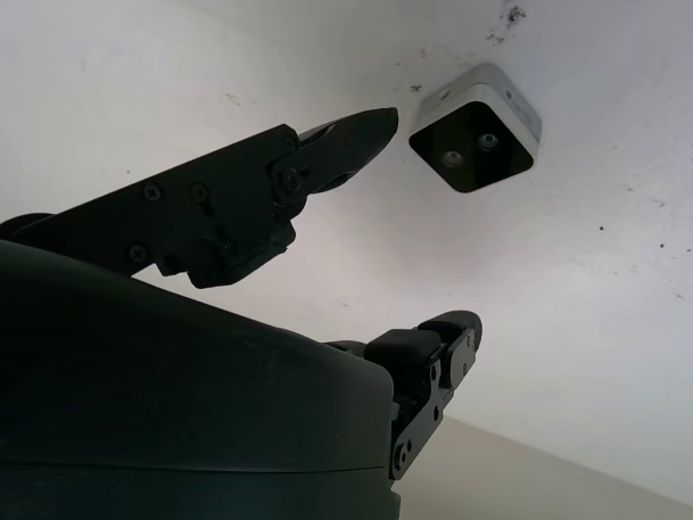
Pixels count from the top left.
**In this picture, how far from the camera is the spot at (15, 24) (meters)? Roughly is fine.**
0.25 m.

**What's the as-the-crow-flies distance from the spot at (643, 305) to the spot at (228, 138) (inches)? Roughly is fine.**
10 in.

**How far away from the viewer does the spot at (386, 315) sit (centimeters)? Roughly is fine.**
40 cm.

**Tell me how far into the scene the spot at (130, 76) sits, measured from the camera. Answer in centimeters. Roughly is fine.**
25 cm.

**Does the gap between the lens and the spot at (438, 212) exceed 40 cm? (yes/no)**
No.

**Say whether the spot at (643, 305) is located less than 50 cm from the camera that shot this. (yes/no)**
Yes.

